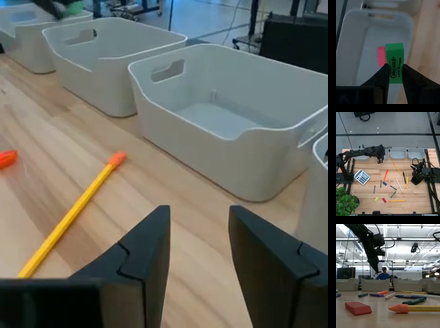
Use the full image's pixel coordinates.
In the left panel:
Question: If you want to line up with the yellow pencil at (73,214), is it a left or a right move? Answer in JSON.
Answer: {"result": "left"}

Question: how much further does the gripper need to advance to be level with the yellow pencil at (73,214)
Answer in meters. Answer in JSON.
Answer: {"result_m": 0.12}

